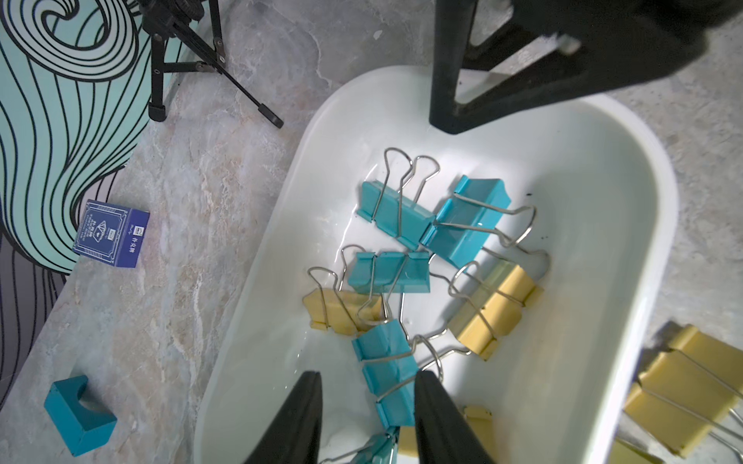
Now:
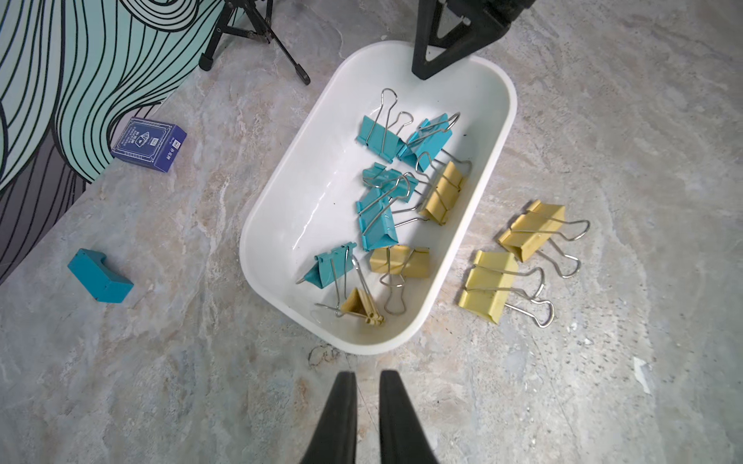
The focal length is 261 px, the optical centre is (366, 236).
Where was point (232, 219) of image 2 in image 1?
[211, 335]
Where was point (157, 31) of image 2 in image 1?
[93, 84]
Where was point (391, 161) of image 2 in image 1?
[414, 249]
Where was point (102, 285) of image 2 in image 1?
[77, 438]
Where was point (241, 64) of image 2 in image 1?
[198, 106]
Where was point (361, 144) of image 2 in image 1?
[365, 219]
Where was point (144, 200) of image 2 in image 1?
[116, 306]
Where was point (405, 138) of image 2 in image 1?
[431, 208]
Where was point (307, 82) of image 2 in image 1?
[279, 125]
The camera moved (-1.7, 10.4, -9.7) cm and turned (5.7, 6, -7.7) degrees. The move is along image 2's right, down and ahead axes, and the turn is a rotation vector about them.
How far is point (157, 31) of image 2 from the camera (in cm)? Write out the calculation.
In image 1: (93, 84)
Lens distortion: small, but non-square pixels can throw off triangulation
Estimated depth ≈ 38.6 cm
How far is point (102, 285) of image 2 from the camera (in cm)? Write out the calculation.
In image 1: (77, 438)
Lens distortion: small, but non-square pixels can throw off triangulation
Estimated depth ≈ 28.9 cm
